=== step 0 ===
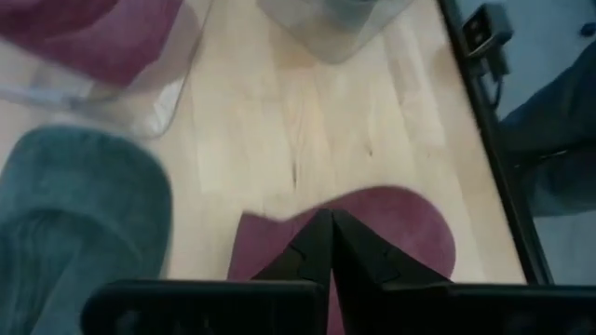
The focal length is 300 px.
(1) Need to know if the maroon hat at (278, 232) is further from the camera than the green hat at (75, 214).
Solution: Yes.
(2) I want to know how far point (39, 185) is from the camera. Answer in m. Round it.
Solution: Around 0.24 m.
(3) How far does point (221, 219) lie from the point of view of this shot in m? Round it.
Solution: Approximately 0.29 m.
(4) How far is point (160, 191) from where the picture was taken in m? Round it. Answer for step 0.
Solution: That's 0.29 m.
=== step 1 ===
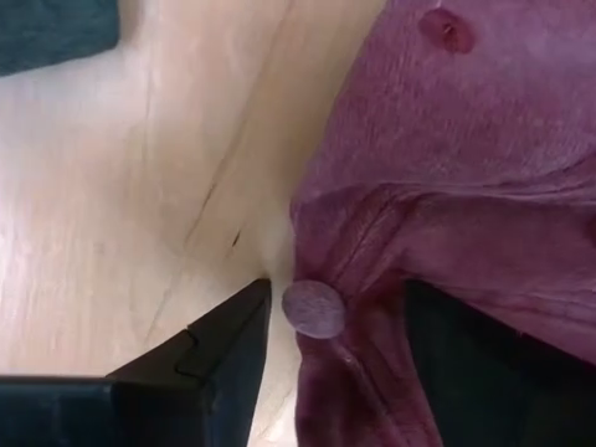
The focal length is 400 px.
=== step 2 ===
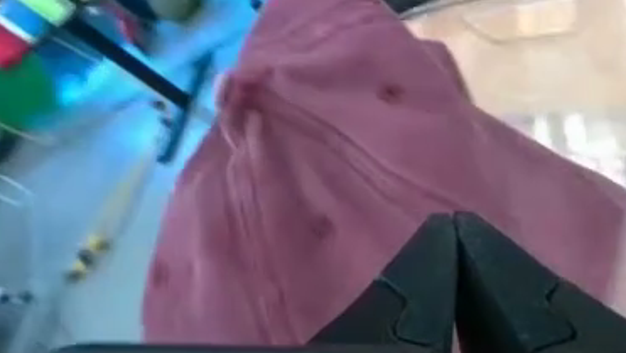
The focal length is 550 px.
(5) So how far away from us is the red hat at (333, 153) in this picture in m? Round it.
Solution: I'd estimate 0.19 m.
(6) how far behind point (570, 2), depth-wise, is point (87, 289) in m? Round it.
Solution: Point (87, 289) is farther by 2.31 m.
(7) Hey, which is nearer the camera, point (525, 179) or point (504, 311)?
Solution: Looks like point (504, 311).
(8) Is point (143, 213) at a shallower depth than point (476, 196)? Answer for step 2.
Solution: No.
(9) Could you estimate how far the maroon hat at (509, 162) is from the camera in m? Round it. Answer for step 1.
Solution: I'd estimate 0.08 m.
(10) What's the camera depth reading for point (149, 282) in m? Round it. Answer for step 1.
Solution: Around 0.09 m.
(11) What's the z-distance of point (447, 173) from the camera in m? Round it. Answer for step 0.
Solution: About 0.34 m.
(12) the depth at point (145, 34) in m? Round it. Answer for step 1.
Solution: Depth: 0.07 m.
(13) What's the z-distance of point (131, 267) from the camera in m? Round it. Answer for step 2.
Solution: That's 2.55 m.
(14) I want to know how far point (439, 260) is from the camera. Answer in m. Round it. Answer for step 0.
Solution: The camera is 0.26 m from point (439, 260).
